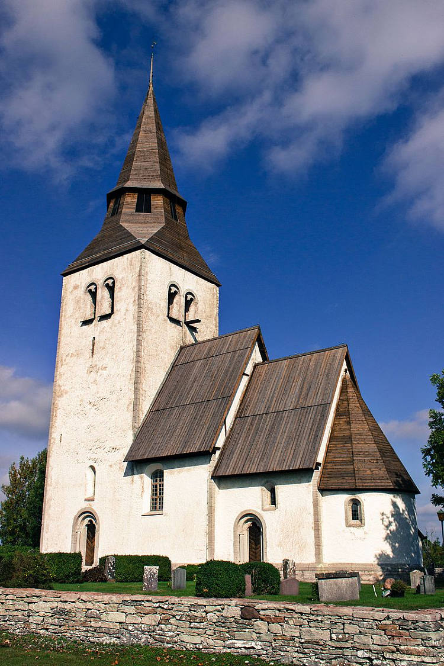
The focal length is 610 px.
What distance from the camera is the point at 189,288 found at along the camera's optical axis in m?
34.0

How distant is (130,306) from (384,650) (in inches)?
865

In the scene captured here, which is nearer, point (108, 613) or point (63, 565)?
point (108, 613)

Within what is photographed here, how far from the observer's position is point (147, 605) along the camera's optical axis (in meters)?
15.2

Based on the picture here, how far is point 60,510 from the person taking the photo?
1193 inches

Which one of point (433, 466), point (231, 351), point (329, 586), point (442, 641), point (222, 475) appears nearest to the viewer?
point (442, 641)

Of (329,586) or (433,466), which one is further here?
(433,466)

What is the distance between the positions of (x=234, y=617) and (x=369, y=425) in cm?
1257

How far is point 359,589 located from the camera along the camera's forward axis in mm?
15289

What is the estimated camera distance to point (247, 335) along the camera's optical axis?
29266mm

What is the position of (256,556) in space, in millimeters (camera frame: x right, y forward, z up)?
(1372, 24062, -8841)

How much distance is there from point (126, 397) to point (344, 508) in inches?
469

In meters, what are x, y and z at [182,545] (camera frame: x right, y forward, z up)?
(-1.64, 24.98, -8.74)

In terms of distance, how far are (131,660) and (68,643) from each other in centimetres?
293

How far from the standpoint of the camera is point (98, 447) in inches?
1167

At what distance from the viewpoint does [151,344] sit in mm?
30672

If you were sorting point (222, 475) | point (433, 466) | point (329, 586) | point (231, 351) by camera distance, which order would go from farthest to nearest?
1. point (231, 351)
2. point (222, 475)
3. point (433, 466)
4. point (329, 586)

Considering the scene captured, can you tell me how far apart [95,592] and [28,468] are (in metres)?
31.6

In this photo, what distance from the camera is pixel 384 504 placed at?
74.2 ft

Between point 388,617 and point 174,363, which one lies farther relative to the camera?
point 174,363

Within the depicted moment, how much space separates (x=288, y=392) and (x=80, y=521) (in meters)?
12.1

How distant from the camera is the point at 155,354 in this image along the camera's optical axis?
3081cm

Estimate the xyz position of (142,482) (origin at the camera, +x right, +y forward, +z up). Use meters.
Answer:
(-3.55, 27.28, -6.73)
